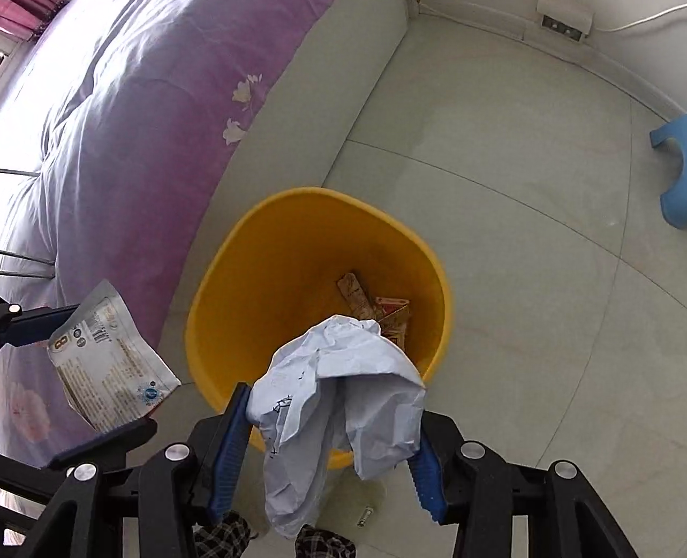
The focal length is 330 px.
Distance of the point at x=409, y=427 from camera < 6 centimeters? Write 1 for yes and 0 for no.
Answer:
0
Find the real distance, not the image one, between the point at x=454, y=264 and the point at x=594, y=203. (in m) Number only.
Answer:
0.363
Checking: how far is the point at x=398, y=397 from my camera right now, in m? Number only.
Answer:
0.074
